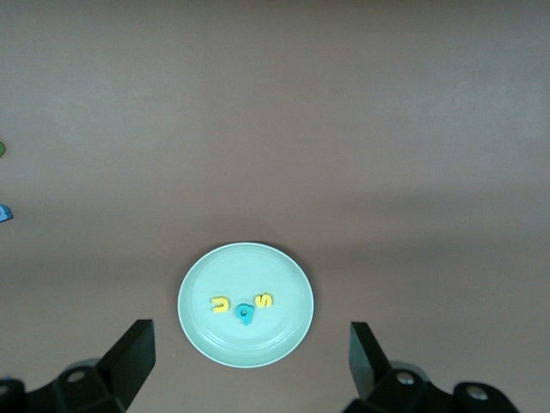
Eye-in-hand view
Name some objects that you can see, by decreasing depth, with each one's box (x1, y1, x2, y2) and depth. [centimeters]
- yellow letter: [211, 296, 229, 313], 50.2 cm
- turquoise plate: [178, 243, 314, 368], 50.0 cm
- yellow letter: [255, 293, 272, 307], 49.7 cm

